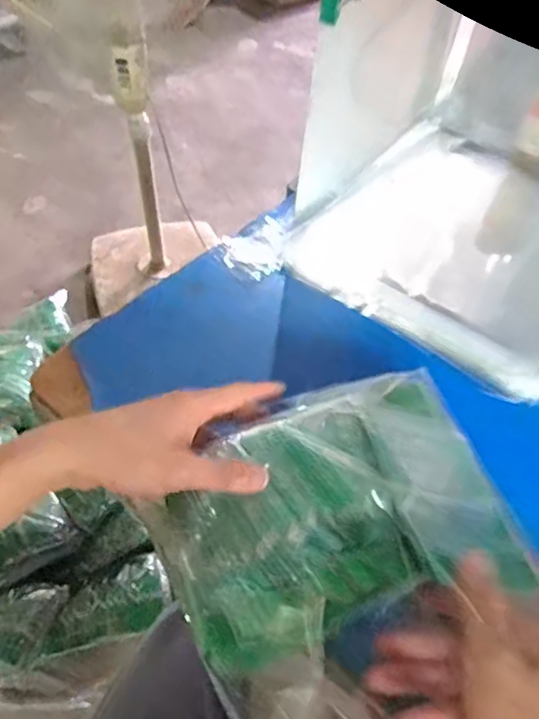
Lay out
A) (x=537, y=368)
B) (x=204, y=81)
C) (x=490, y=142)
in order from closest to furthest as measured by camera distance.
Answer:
(x=537, y=368)
(x=490, y=142)
(x=204, y=81)

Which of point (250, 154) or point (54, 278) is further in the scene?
point (250, 154)

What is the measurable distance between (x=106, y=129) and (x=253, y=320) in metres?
1.327

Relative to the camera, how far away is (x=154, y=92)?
2.357 metres

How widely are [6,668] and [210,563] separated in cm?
86.9

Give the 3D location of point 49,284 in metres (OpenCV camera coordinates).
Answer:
(-0.668, -0.224, 1.776)

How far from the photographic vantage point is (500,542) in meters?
0.403

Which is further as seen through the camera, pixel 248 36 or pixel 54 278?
pixel 248 36

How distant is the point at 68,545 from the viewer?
3.420ft

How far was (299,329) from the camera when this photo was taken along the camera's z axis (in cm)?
60.7

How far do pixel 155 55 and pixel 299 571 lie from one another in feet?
7.834

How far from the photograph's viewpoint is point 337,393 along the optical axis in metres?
0.475

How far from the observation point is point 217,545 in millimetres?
388

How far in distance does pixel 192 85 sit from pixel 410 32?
1.921 meters

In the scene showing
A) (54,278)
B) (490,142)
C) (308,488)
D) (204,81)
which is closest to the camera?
(308,488)

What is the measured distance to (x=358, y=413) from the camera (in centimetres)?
44.7

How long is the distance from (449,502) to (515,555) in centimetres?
5.7

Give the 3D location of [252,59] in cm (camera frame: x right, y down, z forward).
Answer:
(-7.2, -125.2, 248.2)

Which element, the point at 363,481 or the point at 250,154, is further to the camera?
the point at 250,154

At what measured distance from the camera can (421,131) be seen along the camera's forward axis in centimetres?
78.2

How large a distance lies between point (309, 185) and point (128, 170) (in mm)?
1266

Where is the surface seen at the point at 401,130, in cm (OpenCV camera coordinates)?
(17.3, -29.7, 76.5)

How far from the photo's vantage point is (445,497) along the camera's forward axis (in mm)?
414
